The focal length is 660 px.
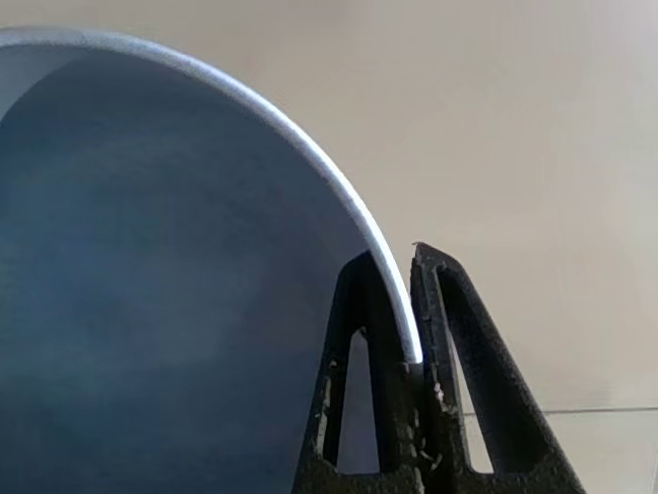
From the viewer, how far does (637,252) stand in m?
0.261

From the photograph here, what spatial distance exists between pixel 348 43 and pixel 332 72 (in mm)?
12

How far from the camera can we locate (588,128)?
235 millimetres

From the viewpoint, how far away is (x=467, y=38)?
0.727 feet

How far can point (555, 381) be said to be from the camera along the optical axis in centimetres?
31.3

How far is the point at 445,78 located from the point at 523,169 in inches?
1.84

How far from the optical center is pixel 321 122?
246 millimetres

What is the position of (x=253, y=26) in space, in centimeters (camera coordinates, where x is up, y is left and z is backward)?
(7.3, 2.6, -22.8)

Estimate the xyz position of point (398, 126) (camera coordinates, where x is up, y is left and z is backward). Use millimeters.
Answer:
(43, -25, -244)

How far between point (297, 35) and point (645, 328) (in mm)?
191

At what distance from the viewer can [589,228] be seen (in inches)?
10.21

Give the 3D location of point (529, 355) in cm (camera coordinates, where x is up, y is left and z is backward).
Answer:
(-5.1, -9.3, -30.5)

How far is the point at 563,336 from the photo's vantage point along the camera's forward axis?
295mm

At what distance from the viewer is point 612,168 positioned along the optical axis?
0.794ft

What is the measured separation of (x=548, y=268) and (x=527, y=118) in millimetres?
70

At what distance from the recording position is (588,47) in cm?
21.8

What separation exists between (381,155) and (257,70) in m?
0.054

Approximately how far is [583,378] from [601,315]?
0.134 feet
